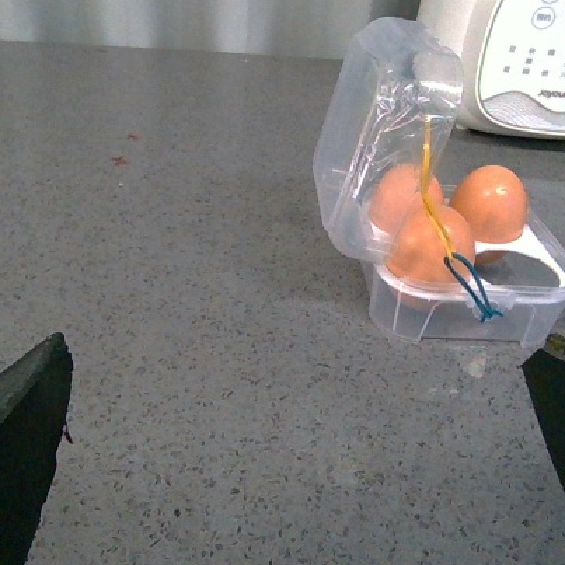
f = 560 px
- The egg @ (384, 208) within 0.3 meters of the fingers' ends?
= Yes
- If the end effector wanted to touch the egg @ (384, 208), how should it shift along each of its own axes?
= 0.052 meters right; 0.045 meters down; 0.147 meters forward
